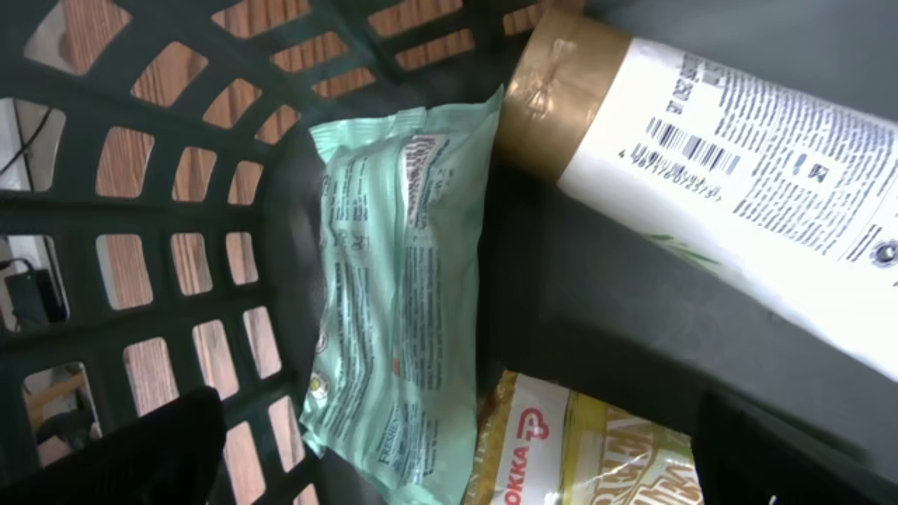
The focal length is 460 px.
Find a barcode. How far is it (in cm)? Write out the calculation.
Location: (675, 139)
Endpoints: (647, 126), (735, 168)
Size in pixels = √((735 − 647)² + (168 − 126)²) = 98 px
Actual size ≈ 2.6 cm
Distance from the camera = focal length × actual size ÷ size in pixels = 460 × 2.6 ÷ 98 = 12.2 cm
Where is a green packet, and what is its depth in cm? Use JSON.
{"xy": [390, 404], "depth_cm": 14.8}
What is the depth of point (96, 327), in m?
0.12
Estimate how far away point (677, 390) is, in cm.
16.6
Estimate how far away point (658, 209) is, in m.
0.13
